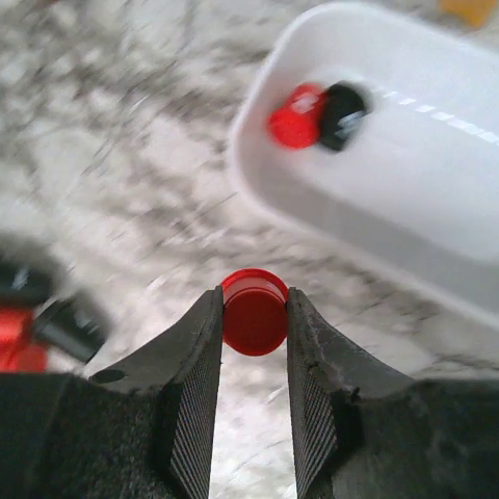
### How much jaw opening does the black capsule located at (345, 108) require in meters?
0.029 m.

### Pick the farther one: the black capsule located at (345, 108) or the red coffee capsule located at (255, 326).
The black capsule.

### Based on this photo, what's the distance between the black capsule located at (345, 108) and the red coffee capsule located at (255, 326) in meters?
0.200 m.

